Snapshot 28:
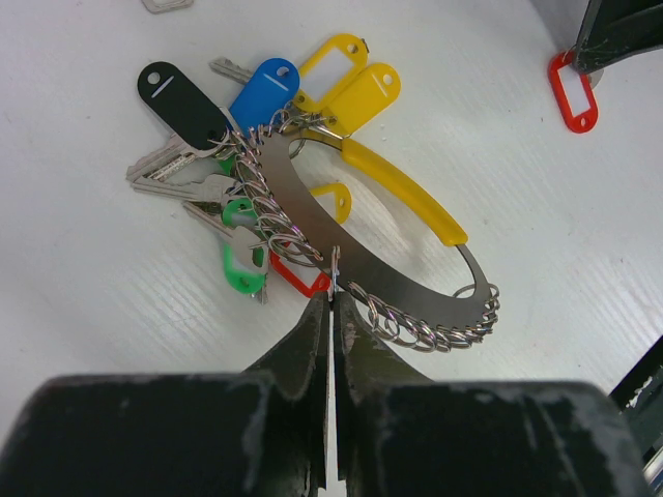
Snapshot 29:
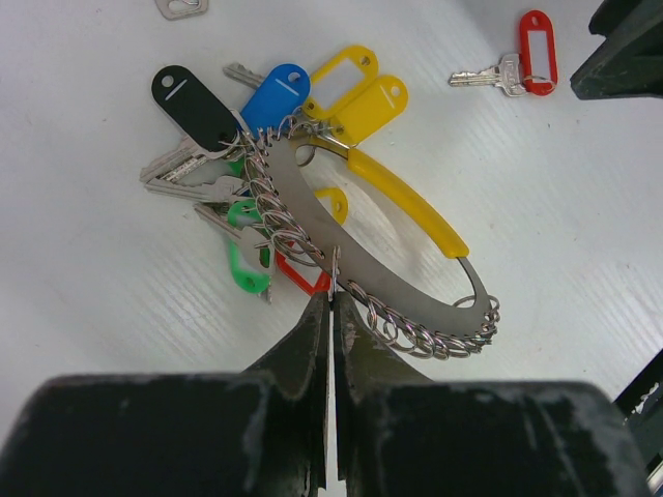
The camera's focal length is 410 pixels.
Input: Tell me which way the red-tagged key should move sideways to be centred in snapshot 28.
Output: left
